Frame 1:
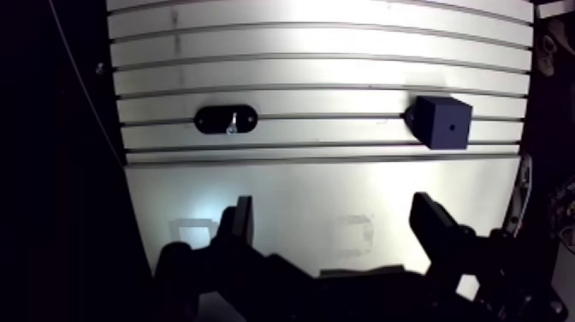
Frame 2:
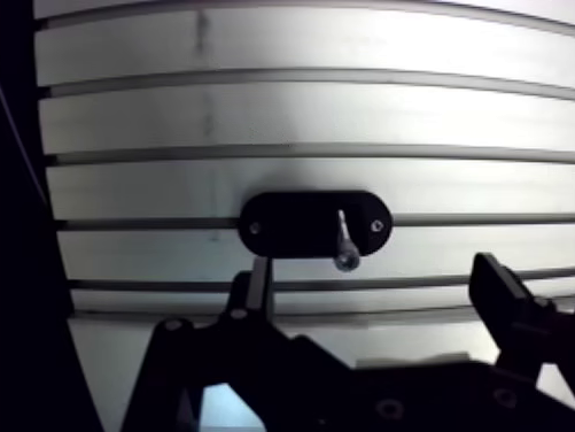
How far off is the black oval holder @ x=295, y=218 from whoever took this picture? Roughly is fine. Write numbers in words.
twenty-nine centimetres
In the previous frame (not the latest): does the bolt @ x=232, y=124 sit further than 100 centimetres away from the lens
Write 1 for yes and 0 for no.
0
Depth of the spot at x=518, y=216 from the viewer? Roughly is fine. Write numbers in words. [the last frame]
thirty-one centimetres
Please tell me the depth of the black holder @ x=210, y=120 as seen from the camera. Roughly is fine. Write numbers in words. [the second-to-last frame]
fifty-two centimetres
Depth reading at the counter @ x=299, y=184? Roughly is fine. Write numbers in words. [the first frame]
fifty-seven centimetres
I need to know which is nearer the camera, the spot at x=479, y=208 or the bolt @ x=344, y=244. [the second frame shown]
the bolt @ x=344, y=244
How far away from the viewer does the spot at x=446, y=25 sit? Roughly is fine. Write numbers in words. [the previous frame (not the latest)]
forty-seven centimetres
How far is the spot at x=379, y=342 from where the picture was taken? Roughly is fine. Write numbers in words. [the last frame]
thirty-two centimetres
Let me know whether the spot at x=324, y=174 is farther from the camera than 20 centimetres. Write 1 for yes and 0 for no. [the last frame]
1
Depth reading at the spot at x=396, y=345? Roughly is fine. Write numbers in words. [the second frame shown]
thirty-three centimetres
